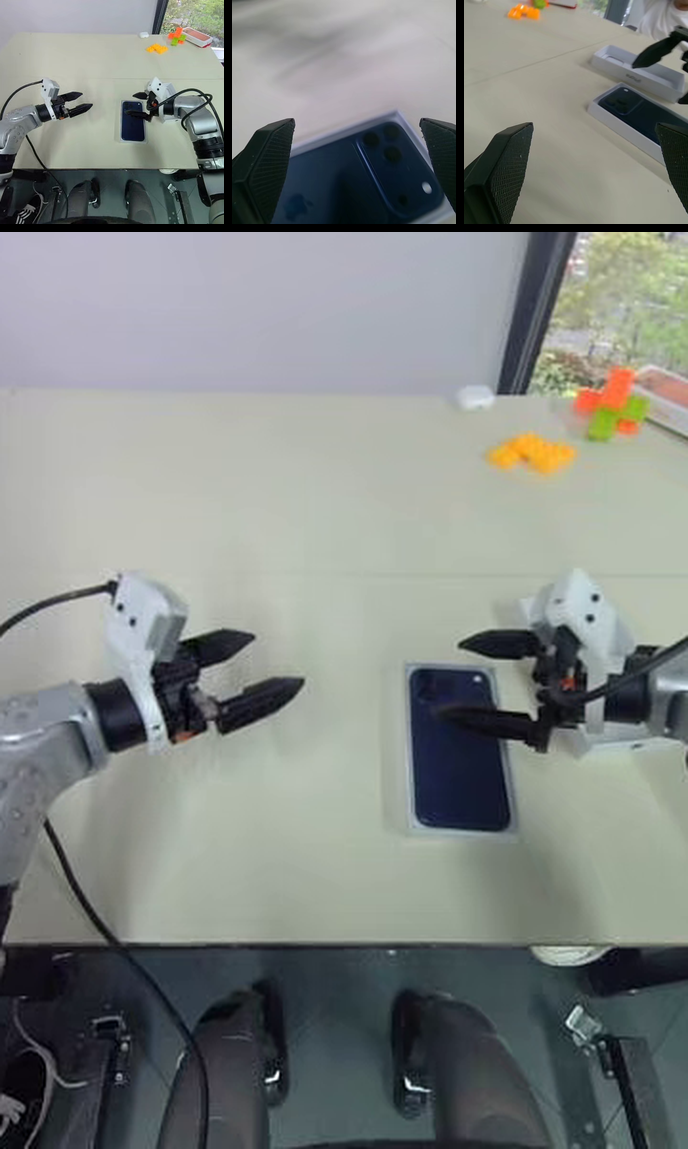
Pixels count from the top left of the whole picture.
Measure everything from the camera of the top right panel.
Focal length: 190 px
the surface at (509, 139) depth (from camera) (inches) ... 2.9
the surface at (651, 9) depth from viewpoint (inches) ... 38.1
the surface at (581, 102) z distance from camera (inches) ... 10.7
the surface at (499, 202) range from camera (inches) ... 2.5
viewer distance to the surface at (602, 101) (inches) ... 9.9
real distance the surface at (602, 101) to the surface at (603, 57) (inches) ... 7.2
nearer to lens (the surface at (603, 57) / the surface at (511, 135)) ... surface at (511, 135)
